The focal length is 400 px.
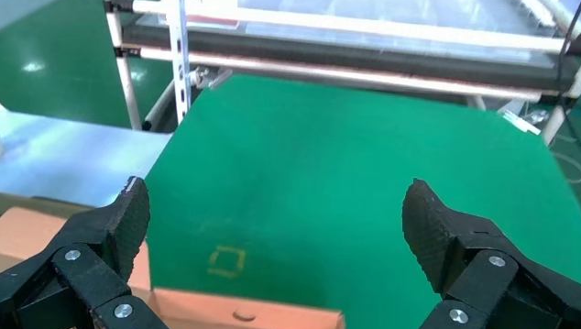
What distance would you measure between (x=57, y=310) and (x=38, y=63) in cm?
269.0

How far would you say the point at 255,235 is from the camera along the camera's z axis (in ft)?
1.486

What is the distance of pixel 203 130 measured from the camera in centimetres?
58.9

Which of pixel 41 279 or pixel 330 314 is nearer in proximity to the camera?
pixel 41 279

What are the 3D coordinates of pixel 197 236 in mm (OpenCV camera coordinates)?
(-106, 82, 442)

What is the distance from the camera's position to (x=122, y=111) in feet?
6.522

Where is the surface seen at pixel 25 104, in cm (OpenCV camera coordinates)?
(-139.5, -31.9, 197.8)

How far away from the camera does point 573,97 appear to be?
882 millimetres

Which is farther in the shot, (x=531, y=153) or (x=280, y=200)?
(x=531, y=153)

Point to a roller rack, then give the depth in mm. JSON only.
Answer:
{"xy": [344, 37], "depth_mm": 933}

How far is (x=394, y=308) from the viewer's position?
15.82 inches

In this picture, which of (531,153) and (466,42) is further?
(466,42)

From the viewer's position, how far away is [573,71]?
0.862 m

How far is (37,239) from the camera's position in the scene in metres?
0.339

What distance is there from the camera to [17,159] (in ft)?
2.273

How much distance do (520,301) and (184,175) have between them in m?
0.453

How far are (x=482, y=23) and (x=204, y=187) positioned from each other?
2.840 feet

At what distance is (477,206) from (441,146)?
12.2cm
